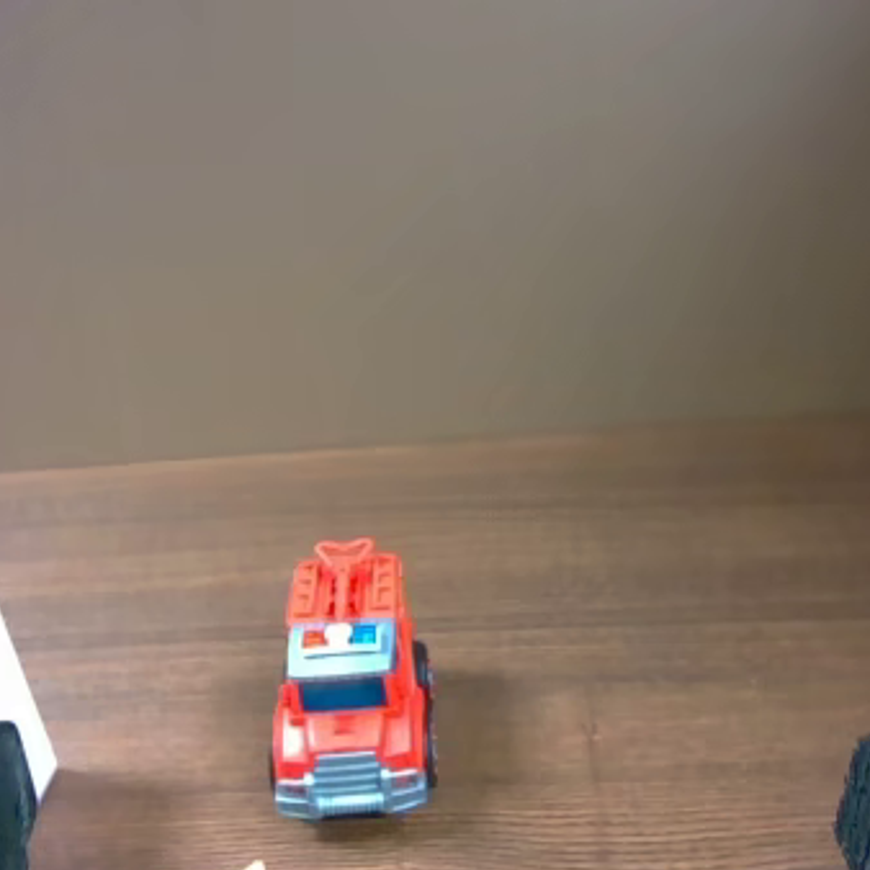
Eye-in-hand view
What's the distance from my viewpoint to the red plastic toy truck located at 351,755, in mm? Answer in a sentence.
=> Along the camera's viewing axis, the red plastic toy truck located at 351,755 is 298 mm out.
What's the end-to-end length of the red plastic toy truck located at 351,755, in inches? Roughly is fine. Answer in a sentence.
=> The length of the red plastic toy truck located at 351,755 is about 4 in.
